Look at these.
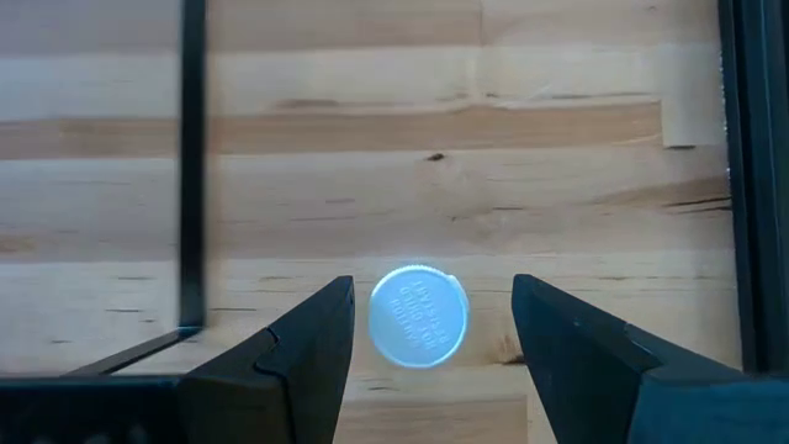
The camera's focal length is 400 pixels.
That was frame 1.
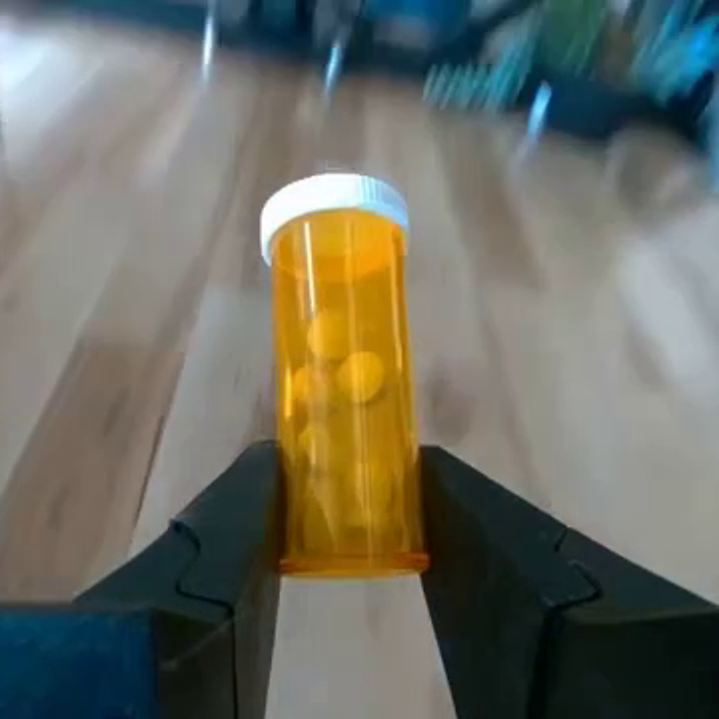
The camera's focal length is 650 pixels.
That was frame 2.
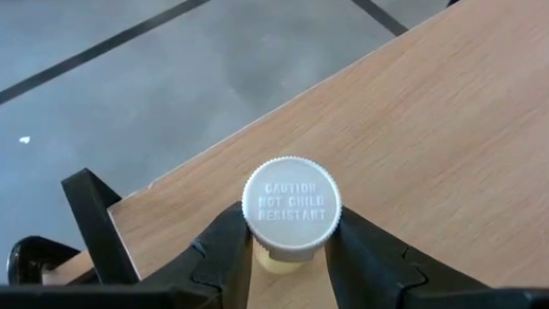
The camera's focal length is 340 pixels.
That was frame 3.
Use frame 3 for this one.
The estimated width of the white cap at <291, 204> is 2.7 centimetres.
